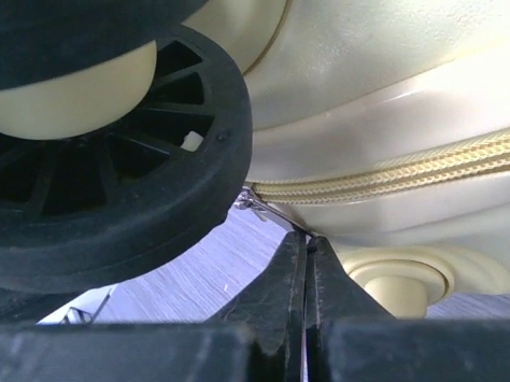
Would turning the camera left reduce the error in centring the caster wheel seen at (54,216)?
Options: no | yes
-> yes
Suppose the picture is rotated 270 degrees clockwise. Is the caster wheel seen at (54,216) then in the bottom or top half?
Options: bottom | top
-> bottom
